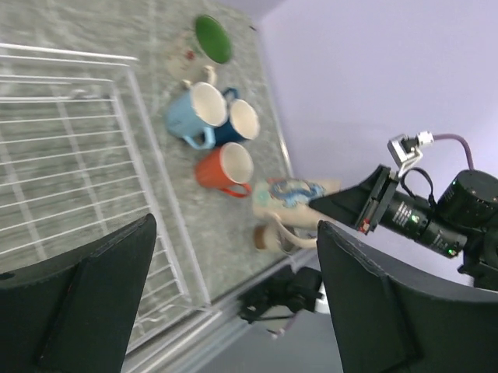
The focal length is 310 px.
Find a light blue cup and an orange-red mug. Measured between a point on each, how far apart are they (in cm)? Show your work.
Light blue cup: pixel (199, 112), depth: about 57.0 cm
Orange-red mug: pixel (227, 167), depth: about 62.2 cm
Difference in the image plane: about 11.1 cm
Depth difference = 62.2 - 57.0 = 5.2 cm
Total distance = sqrt(difference in the image plane^2 + depth difference^2) = sqrt(11.1^2 + 5.2^2) = 12.3 cm
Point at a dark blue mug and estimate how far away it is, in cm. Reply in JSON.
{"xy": [241, 127], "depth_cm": 62.5}
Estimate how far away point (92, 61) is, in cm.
52.6
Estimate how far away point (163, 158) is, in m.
0.595
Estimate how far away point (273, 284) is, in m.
0.697
